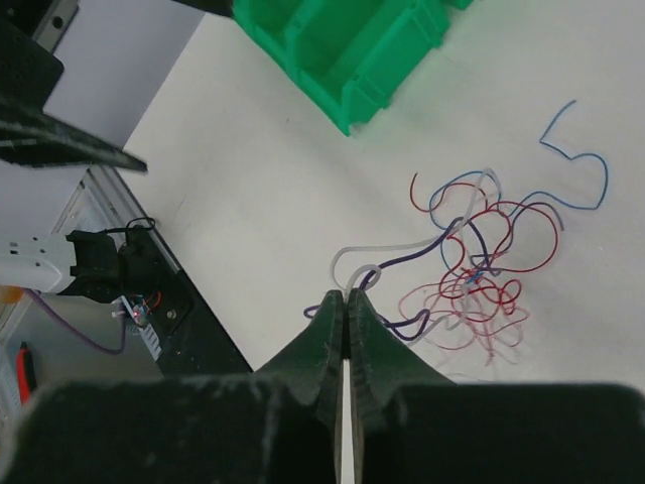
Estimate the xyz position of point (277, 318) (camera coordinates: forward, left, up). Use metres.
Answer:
(0.562, 0.058, -0.098)

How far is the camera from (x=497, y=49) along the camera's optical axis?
1.487 ft

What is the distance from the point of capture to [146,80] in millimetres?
793

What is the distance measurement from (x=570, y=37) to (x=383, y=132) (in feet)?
0.705

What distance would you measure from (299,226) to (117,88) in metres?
0.465

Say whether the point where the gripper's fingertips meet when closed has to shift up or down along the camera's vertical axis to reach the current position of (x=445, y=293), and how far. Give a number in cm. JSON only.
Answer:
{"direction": "down", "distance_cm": 3.6}

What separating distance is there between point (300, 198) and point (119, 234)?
1.253ft

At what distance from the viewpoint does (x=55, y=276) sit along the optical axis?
0.565 m

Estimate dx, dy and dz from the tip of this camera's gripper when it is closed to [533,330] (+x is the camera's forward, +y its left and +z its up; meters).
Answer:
(0.247, -0.193, -0.066)

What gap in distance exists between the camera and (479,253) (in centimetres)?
43.4

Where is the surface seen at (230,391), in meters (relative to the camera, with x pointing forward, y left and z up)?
(0.031, 0.007, -0.011)

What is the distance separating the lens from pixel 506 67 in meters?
0.445

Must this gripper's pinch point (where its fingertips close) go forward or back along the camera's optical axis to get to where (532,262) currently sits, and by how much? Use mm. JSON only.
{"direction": "forward", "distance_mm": 256}

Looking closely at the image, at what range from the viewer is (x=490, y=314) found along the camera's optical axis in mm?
420

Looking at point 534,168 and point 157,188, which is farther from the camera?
point 157,188

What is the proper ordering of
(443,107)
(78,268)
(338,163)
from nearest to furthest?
(443,107) < (338,163) < (78,268)

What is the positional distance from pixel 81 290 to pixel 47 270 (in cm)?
6.2

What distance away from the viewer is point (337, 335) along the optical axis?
0.099m

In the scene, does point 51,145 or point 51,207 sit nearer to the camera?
point 51,145

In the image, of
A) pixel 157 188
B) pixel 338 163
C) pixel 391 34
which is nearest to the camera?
pixel 391 34

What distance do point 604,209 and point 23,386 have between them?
98.5 centimetres

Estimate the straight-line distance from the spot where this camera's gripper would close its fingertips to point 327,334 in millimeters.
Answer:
50

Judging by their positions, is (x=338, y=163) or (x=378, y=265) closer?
(x=378, y=265)

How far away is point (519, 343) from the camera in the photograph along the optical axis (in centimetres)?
40.1

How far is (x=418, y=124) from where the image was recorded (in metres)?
0.491

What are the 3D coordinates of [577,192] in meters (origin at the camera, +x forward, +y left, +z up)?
(0.392, -0.242, 0.047)

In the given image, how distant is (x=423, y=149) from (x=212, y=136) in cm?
35.0
